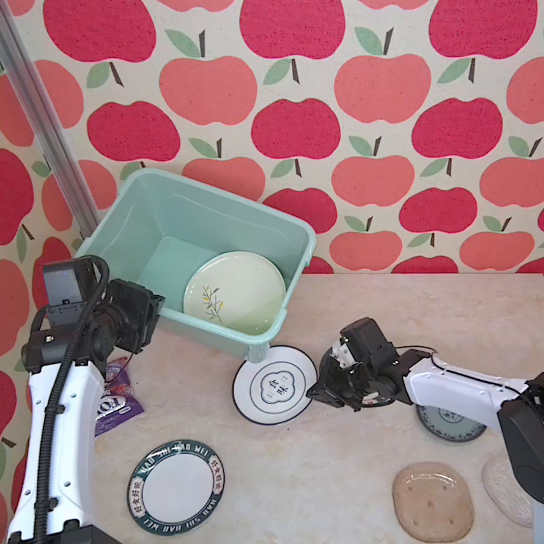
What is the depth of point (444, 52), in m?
0.864
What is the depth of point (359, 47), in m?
0.861
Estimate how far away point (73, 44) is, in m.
0.842
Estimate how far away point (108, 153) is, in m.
1.003
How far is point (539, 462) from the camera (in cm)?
51.1
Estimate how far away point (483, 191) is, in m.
1.085
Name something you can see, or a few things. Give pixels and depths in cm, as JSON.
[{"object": "cream plate with flower sprig", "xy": [240, 291], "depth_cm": 95.0}, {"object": "mint green plastic bin", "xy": [158, 228], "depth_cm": 95.7}, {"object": "purple Fox's candy bag", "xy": [119, 402], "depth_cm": 96.6}, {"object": "amber glass square plate", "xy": [432, 502], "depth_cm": 86.8}]
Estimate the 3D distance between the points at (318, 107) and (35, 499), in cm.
83.4
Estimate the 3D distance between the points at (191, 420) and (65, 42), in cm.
74.5
